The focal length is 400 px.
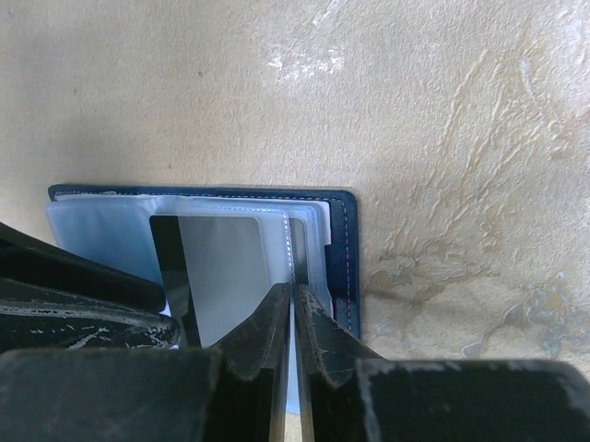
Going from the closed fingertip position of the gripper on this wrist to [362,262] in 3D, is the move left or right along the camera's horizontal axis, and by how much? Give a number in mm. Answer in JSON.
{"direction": "right", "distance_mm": 26}

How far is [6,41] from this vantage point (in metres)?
0.184

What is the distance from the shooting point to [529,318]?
13.1 cm

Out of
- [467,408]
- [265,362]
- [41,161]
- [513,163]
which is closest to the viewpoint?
[467,408]

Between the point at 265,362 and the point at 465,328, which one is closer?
the point at 265,362

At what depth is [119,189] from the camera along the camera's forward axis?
0.612 ft

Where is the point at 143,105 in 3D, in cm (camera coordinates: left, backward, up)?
(6.2, -16.5, 4.7)

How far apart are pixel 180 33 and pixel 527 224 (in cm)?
13.5

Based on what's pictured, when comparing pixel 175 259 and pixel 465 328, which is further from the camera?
pixel 175 259

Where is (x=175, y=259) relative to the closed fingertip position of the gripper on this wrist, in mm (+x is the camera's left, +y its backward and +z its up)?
(51, -27, 12)

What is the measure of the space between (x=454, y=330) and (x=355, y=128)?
80mm

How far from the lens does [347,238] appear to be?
14.6cm

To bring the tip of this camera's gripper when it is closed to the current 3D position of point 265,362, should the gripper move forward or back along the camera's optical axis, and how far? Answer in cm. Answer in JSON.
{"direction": "back", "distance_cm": 7.3}

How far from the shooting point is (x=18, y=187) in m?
0.219

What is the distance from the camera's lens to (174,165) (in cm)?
16.9

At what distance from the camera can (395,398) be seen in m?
0.031

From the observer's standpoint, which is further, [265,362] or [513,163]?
[513,163]

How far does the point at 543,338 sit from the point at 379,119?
3.58 inches

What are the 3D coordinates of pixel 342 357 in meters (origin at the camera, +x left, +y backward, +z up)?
(-0.009, -0.078, -0.027)

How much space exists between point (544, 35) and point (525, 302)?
8.0cm

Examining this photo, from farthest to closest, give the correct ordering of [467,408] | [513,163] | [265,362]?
1. [513,163]
2. [265,362]
3. [467,408]

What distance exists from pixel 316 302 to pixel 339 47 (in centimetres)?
7.9

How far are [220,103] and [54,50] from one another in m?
0.086

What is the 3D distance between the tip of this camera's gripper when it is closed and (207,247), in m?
0.043

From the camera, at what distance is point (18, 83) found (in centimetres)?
19.0

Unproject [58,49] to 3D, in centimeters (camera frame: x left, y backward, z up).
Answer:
(10.2, -17.3, 7.4)

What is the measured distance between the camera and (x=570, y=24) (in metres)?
0.101
